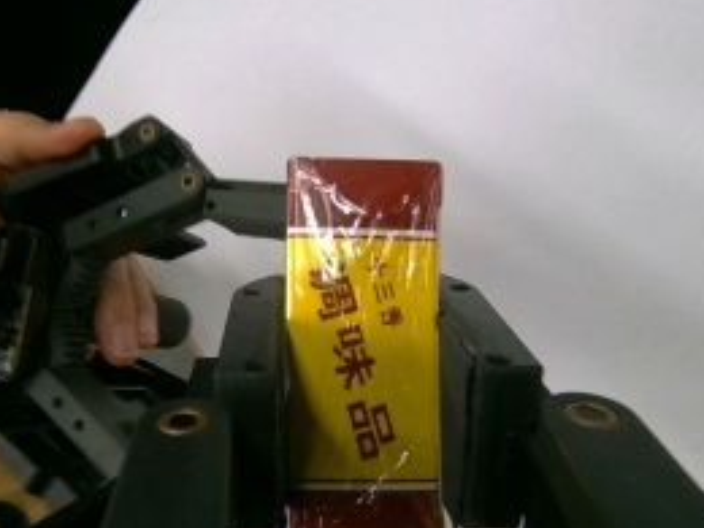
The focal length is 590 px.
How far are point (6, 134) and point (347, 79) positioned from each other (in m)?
0.213

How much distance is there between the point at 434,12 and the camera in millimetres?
327

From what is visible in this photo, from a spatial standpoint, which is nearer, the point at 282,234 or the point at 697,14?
the point at 282,234

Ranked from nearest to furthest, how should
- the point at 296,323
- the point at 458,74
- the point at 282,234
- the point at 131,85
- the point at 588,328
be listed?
1. the point at 296,323
2. the point at 282,234
3. the point at 588,328
4. the point at 458,74
5. the point at 131,85

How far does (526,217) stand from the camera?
0.275m

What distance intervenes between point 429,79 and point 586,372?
16.8 centimetres

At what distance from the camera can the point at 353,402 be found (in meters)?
0.087

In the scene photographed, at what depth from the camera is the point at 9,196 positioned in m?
0.171

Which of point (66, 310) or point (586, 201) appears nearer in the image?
point (66, 310)

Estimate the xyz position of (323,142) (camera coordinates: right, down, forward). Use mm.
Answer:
(-17, -71, 346)

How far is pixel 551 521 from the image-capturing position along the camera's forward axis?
0.069 metres

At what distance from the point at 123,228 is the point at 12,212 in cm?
3.8

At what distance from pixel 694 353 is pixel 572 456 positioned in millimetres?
198

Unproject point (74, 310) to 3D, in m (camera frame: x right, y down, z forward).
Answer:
(-0.087, 0.014, 0.177)

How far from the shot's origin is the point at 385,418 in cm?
8.7

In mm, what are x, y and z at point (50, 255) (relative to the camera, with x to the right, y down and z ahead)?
(-93, -3, 174)

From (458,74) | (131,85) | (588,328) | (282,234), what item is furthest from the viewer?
(131,85)

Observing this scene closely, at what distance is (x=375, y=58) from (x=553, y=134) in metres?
0.116

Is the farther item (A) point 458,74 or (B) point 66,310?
(A) point 458,74

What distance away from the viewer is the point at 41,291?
0.560ft

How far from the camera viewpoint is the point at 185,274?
381 millimetres

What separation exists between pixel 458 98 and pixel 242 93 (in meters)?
0.155

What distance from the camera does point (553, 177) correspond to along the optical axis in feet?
0.898
